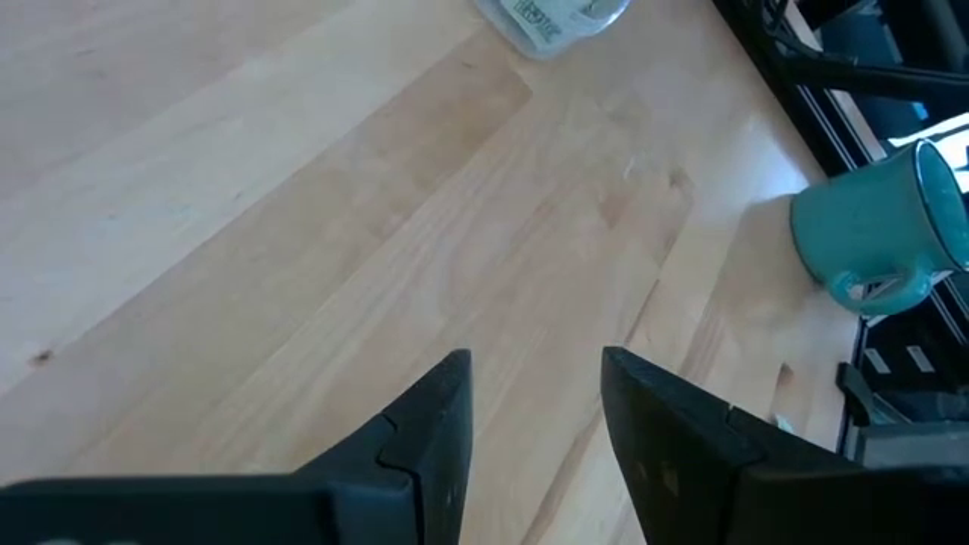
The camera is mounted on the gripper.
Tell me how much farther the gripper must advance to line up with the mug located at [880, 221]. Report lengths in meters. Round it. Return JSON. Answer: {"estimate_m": 0.28}
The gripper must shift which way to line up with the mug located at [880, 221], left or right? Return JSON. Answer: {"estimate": "right"}
